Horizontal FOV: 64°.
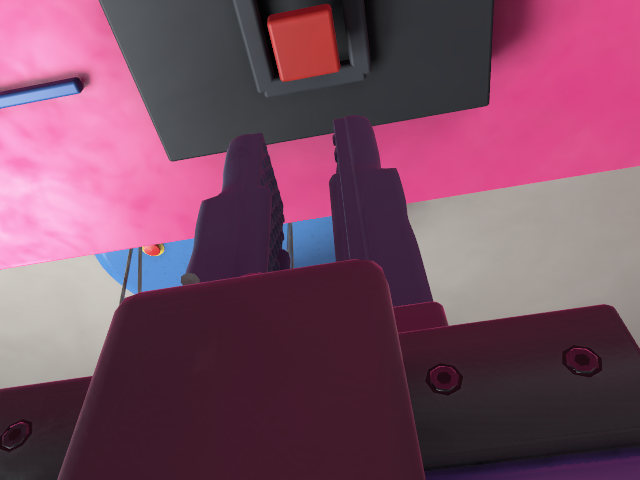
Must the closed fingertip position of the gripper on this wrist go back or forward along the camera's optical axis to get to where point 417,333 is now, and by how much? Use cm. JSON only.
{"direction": "back", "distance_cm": 8.2}

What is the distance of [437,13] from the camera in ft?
0.79

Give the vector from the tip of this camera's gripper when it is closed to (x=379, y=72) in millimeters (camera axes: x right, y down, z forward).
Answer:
(34, -62, 104)

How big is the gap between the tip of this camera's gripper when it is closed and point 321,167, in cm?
19.0

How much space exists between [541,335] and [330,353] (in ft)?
0.12

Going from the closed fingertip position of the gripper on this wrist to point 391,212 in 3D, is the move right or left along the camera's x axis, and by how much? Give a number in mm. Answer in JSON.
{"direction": "right", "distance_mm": 20}

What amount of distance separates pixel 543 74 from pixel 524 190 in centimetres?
111.2

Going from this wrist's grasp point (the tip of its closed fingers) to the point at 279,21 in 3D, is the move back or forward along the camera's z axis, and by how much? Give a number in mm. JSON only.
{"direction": "forward", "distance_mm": 60}

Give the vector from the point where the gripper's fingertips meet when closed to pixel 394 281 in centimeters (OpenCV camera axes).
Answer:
(1.8, 3.1, -6.2)

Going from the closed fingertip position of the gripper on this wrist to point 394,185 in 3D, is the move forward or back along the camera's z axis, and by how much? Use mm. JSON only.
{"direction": "back", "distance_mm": 40}

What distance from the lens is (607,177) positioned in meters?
1.32

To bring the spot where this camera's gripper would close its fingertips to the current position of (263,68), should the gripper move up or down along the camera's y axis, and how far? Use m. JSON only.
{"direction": "up", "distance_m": 0.060}

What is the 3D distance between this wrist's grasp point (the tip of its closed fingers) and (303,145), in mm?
180

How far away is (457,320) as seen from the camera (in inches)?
66.50

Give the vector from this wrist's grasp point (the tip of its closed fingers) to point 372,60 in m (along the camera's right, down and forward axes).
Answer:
(0.030, -0.067, 0.099)

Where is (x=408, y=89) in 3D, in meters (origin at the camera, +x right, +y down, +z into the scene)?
(0.046, -0.078, 0.267)

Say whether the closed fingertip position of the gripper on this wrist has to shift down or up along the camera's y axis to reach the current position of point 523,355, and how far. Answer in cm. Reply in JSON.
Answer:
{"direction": "down", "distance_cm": 3.8}

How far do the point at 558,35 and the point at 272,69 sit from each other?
167mm

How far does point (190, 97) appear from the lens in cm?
26.5

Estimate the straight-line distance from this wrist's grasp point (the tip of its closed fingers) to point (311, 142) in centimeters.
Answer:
17.9
